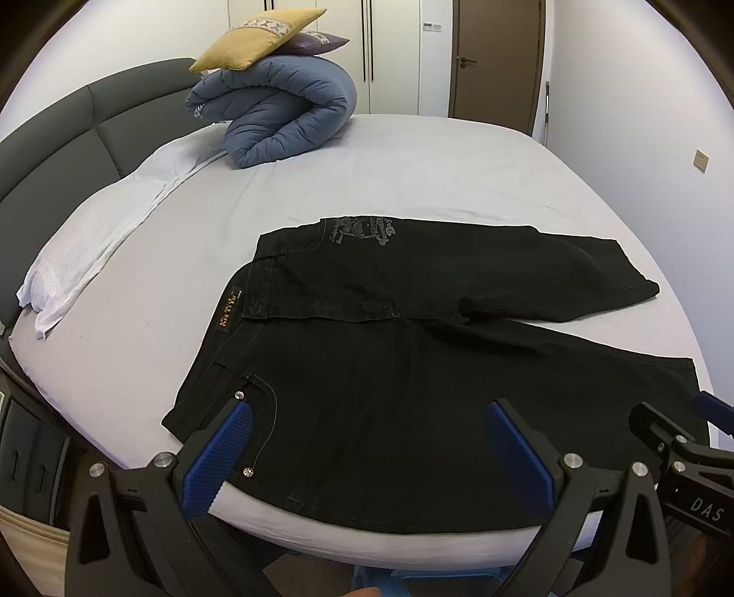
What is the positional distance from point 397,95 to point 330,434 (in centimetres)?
324.8

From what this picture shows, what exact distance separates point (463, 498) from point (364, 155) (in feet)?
3.134

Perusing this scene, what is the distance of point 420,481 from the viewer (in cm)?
21.5

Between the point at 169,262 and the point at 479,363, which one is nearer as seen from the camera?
the point at 479,363

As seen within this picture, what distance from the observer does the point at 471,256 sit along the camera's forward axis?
1.395 feet

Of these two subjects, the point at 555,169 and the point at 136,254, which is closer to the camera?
the point at 136,254

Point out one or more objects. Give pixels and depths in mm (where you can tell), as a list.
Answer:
- yellow cushion [257, 39]
- rolled blue duvet [285, 120]: 856 mm
- white sheet [114, 229]
- dark headboard [69, 133]

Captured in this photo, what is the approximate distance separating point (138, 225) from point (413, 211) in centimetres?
88.7

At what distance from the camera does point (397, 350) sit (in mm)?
306

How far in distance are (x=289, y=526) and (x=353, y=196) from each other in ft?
2.063

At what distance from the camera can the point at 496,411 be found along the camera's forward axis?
9.5cm

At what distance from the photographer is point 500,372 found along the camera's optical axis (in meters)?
0.285

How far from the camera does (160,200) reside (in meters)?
0.812

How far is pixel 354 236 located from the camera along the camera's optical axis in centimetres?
43.8

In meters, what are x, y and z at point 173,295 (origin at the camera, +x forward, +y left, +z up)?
(0.438, 0.364, 0.037)

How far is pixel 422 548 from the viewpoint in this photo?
17.8cm

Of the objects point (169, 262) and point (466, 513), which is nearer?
point (466, 513)

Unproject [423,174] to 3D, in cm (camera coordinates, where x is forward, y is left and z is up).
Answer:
(70.9, -15.3, 39.2)
